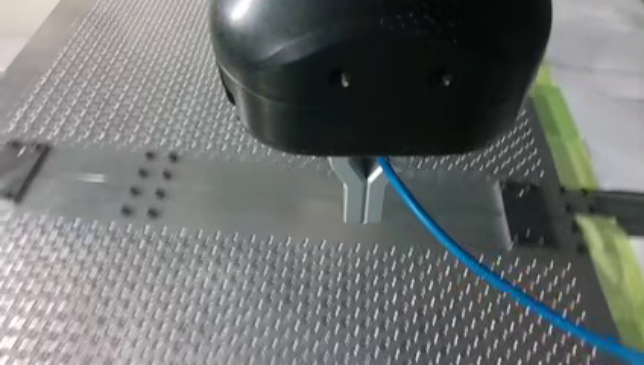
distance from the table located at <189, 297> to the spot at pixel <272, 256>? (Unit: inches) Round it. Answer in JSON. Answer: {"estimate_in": 4}
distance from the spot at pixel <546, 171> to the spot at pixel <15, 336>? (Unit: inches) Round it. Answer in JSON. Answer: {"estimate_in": 25}
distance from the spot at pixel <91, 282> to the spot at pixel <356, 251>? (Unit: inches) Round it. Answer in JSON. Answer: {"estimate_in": 11}
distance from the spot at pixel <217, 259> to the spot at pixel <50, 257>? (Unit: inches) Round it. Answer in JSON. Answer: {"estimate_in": 7}
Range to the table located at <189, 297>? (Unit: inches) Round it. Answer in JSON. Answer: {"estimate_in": 18}
